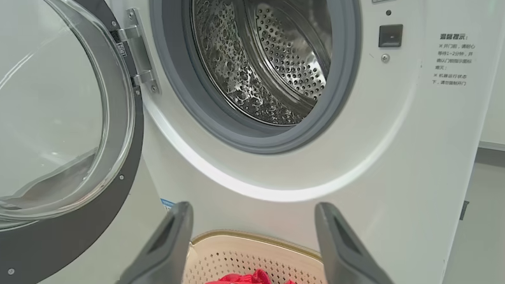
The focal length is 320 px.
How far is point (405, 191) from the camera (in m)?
0.341
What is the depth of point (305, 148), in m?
0.418
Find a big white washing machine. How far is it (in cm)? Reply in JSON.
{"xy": [288, 69], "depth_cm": 72.1}
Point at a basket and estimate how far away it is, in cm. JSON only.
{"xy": [226, 252], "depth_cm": 57.9}
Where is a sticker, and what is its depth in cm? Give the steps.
Position in the image: (455, 58)
Endpoints: (453, 87), (454, 32)
Span in pixels = sqrt((454 - 453)^2 + (87 - 32)^2) = 55 px
True span ≈ 4.4 cm
Distance = focal length * true span / span in pixels = 320 * 4.4 / 55 = 25.6 cm
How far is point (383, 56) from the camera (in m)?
0.299
